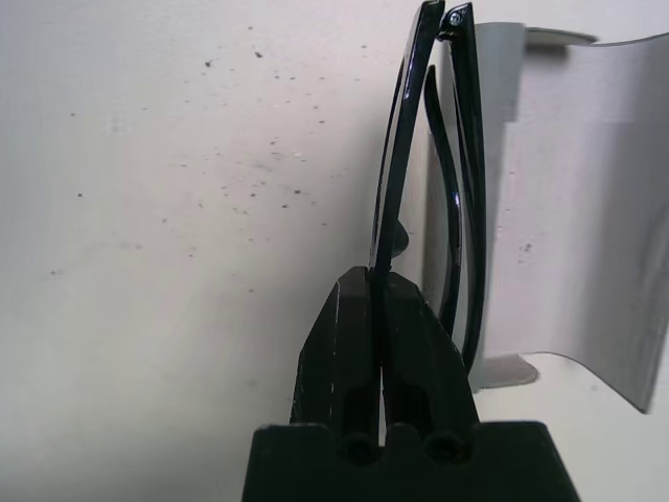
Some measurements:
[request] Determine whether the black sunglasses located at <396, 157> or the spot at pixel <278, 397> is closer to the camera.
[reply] the black sunglasses located at <396, 157>
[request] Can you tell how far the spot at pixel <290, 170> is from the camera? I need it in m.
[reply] 0.173 m
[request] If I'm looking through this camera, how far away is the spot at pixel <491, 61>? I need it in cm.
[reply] 15.1 cm
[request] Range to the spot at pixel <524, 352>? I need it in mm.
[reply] 220 mm
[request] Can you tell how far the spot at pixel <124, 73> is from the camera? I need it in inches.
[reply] 6.0 in
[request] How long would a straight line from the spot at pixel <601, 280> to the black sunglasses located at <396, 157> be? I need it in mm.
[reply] 144 mm
